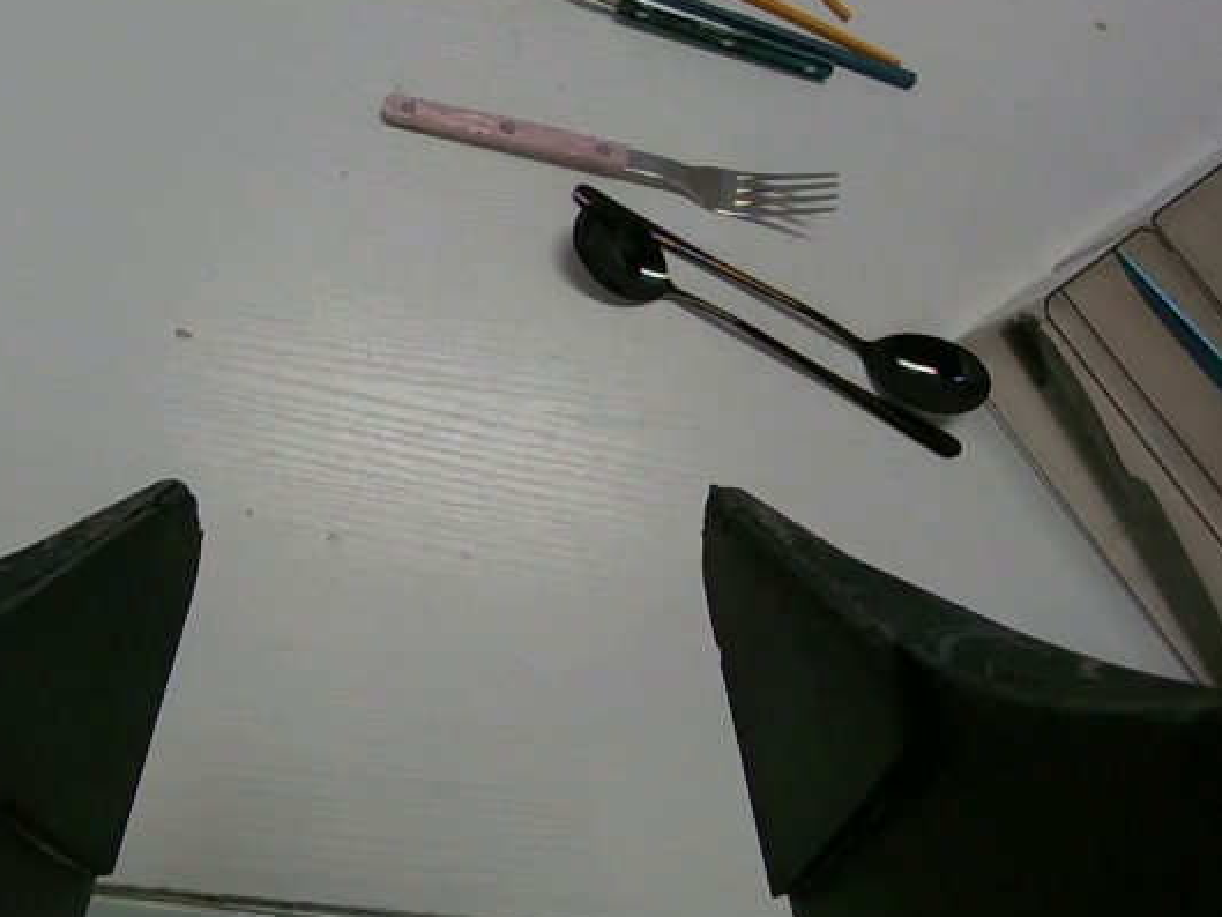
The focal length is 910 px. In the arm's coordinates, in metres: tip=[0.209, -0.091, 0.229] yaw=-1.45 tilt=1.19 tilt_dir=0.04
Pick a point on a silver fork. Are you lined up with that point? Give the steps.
Silver fork: at (740, 195)
Where the gripper would land, going straight down: (354, 606)
Offset right in the picture ≈ 0.174 m
Offset up in the picture ≈ 0.197 m
Picture right, in the arm's axes = (cos(yaw), sin(yaw)) = (cos(-1.45), sin(-1.45)) = (0.121, -0.993)
Picture up, in the arm's axes = (-sin(yaw), cos(yaw)) = (0.993, 0.121)
Move = offset right × picture right + offset up × picture up = 0.174 × (0.121, -0.993) + 0.197 × (0.993, 0.121) = (0.217, -0.149) m
New position = tip + move = (0.209, -0.091) + (0.217, -0.149) = (0.426, -0.240) m
Distance to move = √(0.217² + (-0.149)²) = 0.263 m
Lined up (within 0.02 m)? 0.263 ≥ 0.02, so no
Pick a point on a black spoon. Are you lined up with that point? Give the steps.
Black spoon: at (622, 255)
Where the gripper would land, going straight down: (354, 606)
Offset right in the picture ≈ 0.108 m
Offset up in the picture ≈ 0.153 m
Picture right, in the arm's axes = (cos(yaw), sin(yaw)) = (cos(-1.45), sin(-1.45)) = (0.121, -0.993)
Picture up, in the arm's axes = (-sin(yaw), cos(yaw)) = (0.993, 0.121)
Move = offset right × picture right + offset up × picture up = 0.108 × (0.121, -0.993) + 0.153 × (0.993, 0.121) = (0.165, -0.089) m
New position = tip + move = (0.209, -0.091) + (0.165, -0.089) = (0.374, -0.180) m
Distance to move = √(0.165² + (-0.089)²) = 0.187 m
Lined up (within 0.02 m)? 0.187 ≥ 0.02, so no
